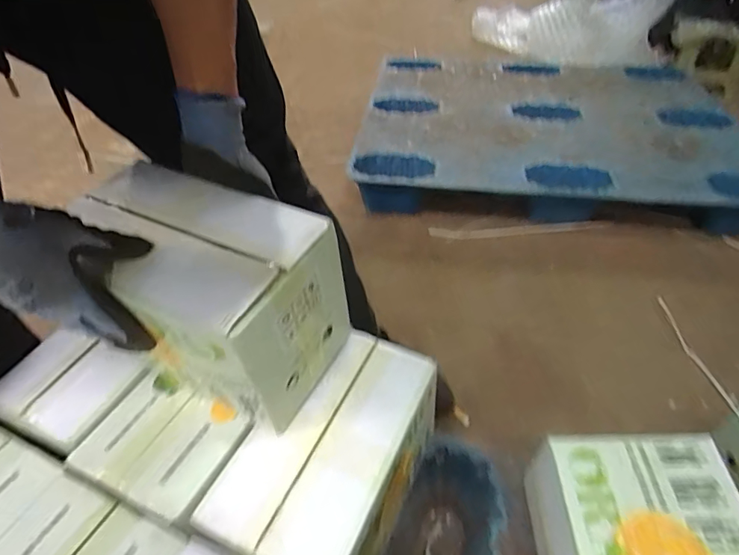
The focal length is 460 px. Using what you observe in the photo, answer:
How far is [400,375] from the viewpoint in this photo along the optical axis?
0.539 meters

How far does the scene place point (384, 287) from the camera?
108.4 centimetres

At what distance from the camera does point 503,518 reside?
0.591m

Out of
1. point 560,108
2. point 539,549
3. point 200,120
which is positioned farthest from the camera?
point 560,108

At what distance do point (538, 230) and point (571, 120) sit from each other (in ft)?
1.564

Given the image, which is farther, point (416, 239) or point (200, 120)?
point (416, 239)

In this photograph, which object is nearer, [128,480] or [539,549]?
[128,480]

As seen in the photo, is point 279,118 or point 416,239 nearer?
point 279,118

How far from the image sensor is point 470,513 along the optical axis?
68.3cm

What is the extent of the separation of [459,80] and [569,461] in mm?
1615

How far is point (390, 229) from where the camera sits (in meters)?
1.264

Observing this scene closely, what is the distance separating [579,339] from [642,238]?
1.231ft

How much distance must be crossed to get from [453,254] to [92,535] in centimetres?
96.7

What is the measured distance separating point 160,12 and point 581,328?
3.295 feet

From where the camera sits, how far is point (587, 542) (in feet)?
1.421

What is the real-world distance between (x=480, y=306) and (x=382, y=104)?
86.7 centimetres

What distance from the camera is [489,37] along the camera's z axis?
2571mm

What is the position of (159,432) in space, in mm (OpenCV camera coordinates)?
(-224, 166, 503)

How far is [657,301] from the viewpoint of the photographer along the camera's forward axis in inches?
41.07

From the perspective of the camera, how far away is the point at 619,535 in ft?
1.426

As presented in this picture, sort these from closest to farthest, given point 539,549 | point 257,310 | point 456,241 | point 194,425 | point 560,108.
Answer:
point 257,310 < point 194,425 < point 539,549 < point 456,241 < point 560,108

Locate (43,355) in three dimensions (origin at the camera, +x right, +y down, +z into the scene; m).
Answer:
(-0.409, 0.098, 0.596)

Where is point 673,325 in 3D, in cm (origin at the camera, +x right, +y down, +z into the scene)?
(67.3, 10.6, 99.0)
